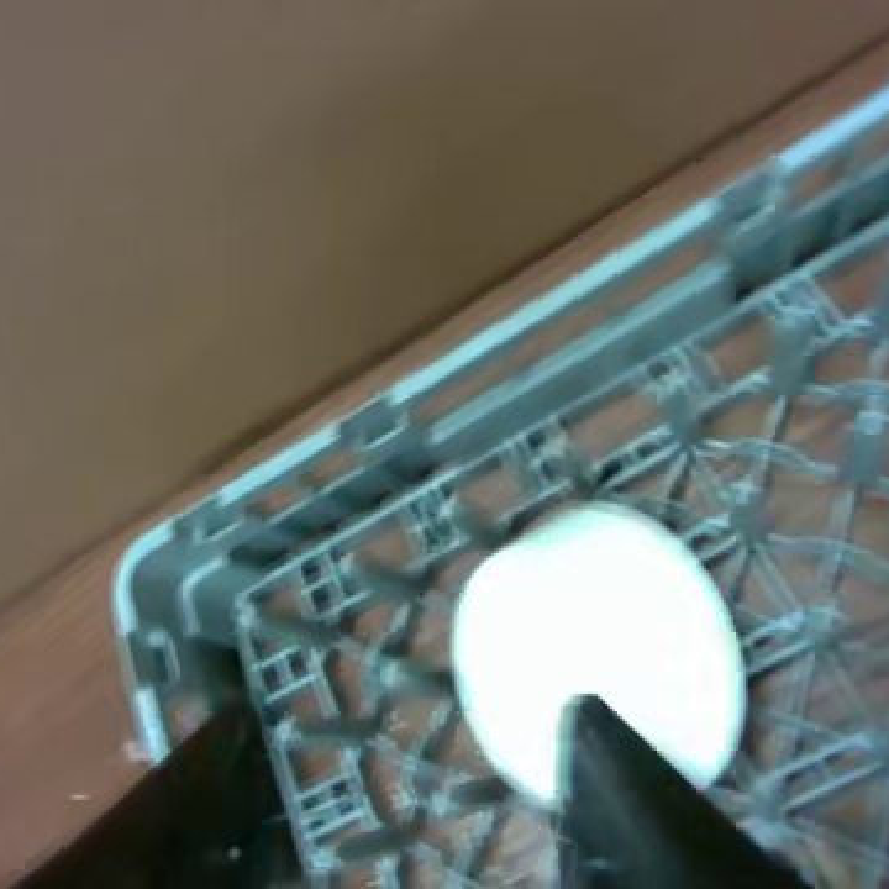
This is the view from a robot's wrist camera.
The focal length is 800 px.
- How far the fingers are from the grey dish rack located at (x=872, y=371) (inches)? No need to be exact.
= 14
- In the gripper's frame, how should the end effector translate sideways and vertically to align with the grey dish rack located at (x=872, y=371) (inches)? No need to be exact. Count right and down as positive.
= 8, 2
